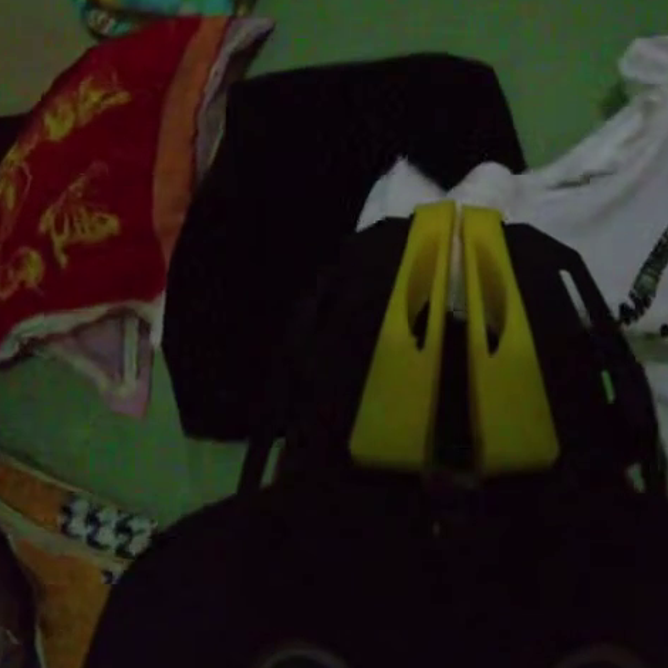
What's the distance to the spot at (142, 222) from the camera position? The camera is 0.486 meters from the spot at (142, 222).
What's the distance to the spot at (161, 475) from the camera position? The camera is 0.438 meters from the spot at (161, 475).
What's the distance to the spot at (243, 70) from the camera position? The camera is 0.627 meters from the spot at (243, 70).
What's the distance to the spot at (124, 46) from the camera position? The camera is 0.563 meters from the spot at (124, 46).
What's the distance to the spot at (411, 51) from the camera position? The camera is 0.517 meters from the spot at (411, 51).
